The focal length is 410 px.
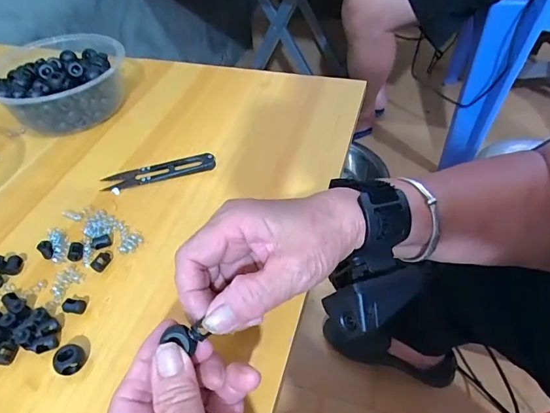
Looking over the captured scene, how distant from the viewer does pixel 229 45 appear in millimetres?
1230

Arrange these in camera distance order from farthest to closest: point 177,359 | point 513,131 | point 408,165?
point 513,131 → point 408,165 → point 177,359

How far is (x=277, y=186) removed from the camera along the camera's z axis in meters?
0.354

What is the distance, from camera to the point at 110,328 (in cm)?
26.5

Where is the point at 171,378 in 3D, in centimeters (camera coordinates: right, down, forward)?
(-4.7, 7.8, 18.4)

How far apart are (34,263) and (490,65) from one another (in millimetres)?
856

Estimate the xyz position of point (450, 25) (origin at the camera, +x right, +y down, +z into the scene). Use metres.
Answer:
(0.331, -0.342, 0.771)

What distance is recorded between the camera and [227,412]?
0.201 metres

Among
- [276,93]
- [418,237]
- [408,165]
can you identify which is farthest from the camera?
[408,165]

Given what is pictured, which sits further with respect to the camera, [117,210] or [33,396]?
[117,210]

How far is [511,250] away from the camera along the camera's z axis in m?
0.290

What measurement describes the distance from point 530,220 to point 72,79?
399mm

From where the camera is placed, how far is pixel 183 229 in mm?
321

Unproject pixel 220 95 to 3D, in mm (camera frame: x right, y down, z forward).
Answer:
(-60, -121, 442)

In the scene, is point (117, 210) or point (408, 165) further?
point (408, 165)

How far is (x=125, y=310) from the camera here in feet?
0.896

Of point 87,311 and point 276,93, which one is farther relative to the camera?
point 276,93

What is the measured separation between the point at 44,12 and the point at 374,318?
0.707 metres

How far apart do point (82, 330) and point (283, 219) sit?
0.158 m

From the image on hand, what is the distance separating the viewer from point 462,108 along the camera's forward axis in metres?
0.874

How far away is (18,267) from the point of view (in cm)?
29.6

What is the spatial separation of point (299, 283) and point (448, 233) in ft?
0.407

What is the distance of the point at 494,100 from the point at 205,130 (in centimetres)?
70.3
